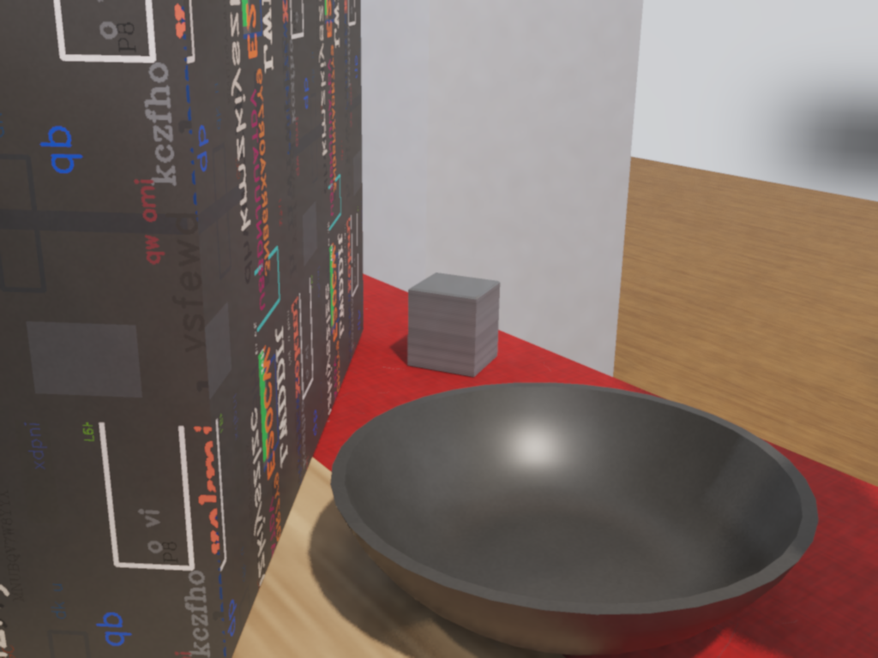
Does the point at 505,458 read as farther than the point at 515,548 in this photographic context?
Yes

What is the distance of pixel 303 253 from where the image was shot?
0.249 metres

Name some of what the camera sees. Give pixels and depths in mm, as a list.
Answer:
- bowl [573,513]: 238 mm

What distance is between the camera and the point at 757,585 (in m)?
0.170

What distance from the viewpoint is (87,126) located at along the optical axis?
154mm

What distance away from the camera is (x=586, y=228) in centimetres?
222.8

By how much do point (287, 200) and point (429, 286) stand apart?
0.388 ft

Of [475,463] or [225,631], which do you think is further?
[475,463]

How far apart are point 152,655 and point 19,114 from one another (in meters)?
0.102

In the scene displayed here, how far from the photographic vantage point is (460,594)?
168 mm

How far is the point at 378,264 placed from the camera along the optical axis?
2.107 m

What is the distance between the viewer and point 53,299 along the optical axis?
0.538 feet

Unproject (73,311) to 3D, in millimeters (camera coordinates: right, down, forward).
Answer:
(-62, -3, 164)

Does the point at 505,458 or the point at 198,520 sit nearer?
the point at 198,520

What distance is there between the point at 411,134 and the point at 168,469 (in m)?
1.798

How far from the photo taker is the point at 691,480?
23.4 centimetres

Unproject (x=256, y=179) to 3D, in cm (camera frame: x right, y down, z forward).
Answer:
(-3.7, -3.0, 19.6)
